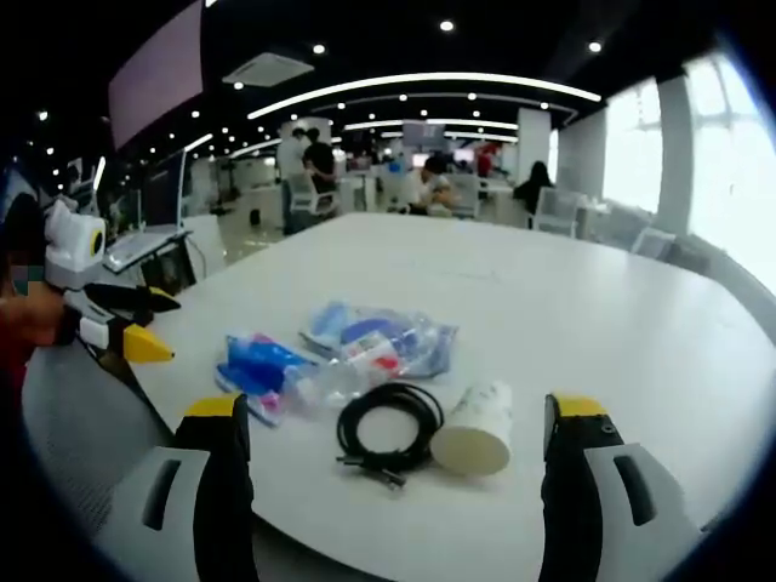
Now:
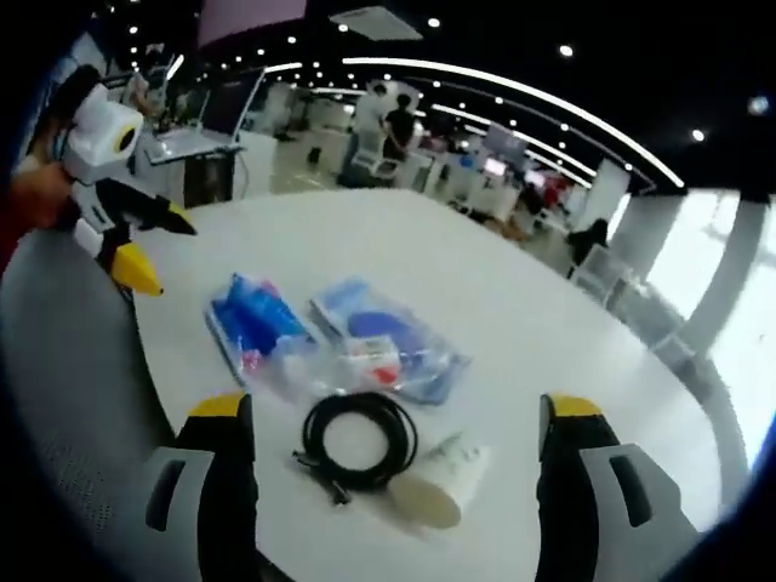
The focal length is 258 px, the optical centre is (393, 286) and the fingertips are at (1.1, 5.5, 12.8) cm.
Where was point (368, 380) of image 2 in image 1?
[374, 373]
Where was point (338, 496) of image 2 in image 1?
[392, 480]
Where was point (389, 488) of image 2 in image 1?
[433, 451]
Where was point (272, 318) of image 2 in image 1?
[272, 358]
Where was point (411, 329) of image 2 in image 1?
[395, 320]
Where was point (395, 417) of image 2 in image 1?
[411, 396]
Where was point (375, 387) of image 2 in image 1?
[383, 378]
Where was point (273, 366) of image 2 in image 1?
[290, 398]
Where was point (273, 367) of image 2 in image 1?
[290, 399]
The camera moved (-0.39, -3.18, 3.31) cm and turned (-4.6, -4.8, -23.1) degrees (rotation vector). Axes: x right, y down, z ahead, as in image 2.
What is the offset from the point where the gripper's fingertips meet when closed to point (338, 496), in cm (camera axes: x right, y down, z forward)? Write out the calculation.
Same point in image 1: (392, 480)
Lens distortion: too large to triangulate
Depth ≈ 15.6 cm
Right of the camera ≈ -4.5 cm
Down from the camera ≈ 17.3 cm
Offset = (right, down, depth) - fingertips = (-4.5, 17.3, 15.6) - (1.1, 5.5, 12.8) = (-5.6, 11.8, 2.8) cm
Between the fingers? no
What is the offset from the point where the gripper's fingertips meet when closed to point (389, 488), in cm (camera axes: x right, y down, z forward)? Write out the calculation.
Same point in image 1: (433, 451)
Lens distortion: too large to triangulate
Depth ≈ 17.2 cm
Right of the camera ≈ -0.3 cm
Down from the camera ≈ 17.4 cm
Offset = (right, down, depth) - fingertips = (-0.3, 17.4, 17.2) - (1.1, 5.5, 12.8) = (-1.4, 11.9, 4.4) cm
Between the fingers? no
